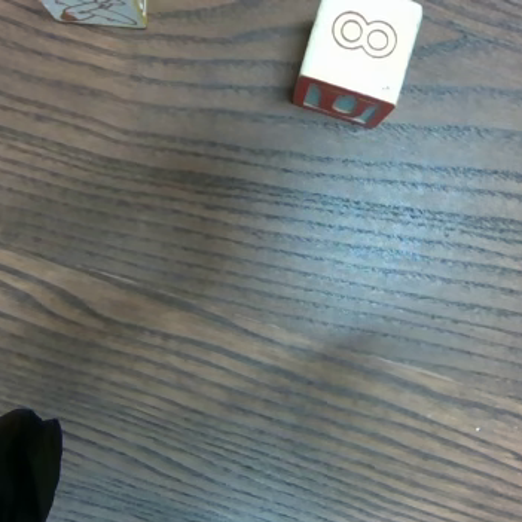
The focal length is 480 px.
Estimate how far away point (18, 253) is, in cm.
16.7
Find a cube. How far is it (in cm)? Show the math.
Pixel: (363, 34)
Opposite edges: (310, 40), (407, 69)
Span in pixels = √((407 − 310)² + (69 − 40)²) = 101 px
Physical span ≈ 3.0 cm
Depth = focal length × physical span ÷ span in pixels = 480 × 3.0 ÷ 101 = 14.3 cm
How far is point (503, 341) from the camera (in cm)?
17.7
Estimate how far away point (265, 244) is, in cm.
17.2
